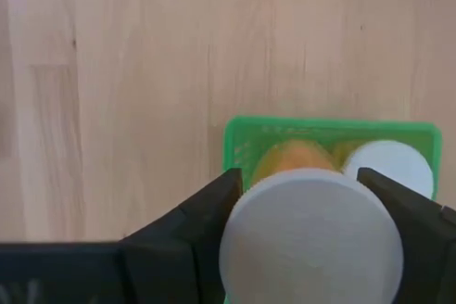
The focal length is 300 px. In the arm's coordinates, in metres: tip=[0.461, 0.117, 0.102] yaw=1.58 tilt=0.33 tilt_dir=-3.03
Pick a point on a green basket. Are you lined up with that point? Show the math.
Green basket: at (248, 126)
Spot straight below the gripper: (293, 188)
Gap right in the picture ≈ -0.025 m
Gap up in the picture ≈ 0.022 m
Picture right, in the arm's axes = (cos(yaw), sin(yaw)) = (cos(1.58), sin(1.58)) = (-0.009, 1.000)
Picture up, in the arm's axes = (-sin(yaw), cos(yaw)) = (-1.000, -0.009)
Move = gap right × picture right + gap up × picture up = -0.025 × (-0.009, 1.000) + 0.022 × (-1.000, -0.009) = (-0.022, -0.025) m
Goal = tip + move = (0.461, 0.117) + (-0.022, -0.025) = (0.439, 0.092) m
Length of the move = √((-0.022)² + (-0.025)²) = 0.033 m
Lined up (within 0.02 m)? 0.033 ≥ 0.02, so no
